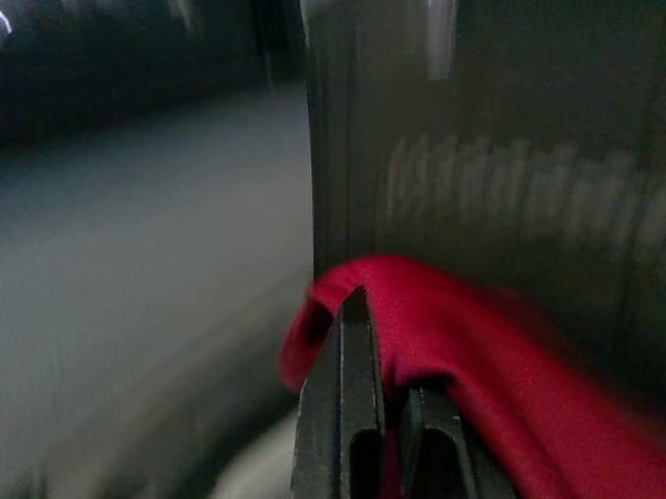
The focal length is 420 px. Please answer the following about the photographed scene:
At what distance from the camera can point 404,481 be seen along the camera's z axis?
7.0 cm

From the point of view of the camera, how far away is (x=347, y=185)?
361mm

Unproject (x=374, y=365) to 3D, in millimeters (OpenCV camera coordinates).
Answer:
(7, 22, 75)

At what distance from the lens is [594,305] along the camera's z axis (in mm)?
263

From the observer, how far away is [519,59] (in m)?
0.231

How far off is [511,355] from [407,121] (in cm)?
24.0

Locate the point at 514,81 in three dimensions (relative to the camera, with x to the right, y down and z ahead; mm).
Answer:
(102, -92, 238)

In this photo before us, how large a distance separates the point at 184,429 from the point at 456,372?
33.4cm

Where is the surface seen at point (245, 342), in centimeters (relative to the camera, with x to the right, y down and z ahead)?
(-8.1, 9.1, 38.4)

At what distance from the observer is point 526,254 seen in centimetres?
28.1

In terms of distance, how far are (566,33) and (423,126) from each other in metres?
0.101

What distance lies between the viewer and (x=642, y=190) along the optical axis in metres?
0.220

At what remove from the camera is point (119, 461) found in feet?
0.998

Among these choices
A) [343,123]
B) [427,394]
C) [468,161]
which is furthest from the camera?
[343,123]

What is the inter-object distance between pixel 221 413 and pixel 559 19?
0.369m

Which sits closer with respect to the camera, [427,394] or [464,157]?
[427,394]

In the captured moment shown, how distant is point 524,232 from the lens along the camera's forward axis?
275mm

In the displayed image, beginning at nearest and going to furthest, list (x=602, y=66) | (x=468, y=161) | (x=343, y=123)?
(x=602, y=66) < (x=468, y=161) < (x=343, y=123)

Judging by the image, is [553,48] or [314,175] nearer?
[553,48]

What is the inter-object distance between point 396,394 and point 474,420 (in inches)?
0.54

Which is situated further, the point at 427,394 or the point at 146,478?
the point at 146,478

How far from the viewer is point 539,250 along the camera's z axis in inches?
10.78

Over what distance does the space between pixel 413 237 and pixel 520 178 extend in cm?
9.9
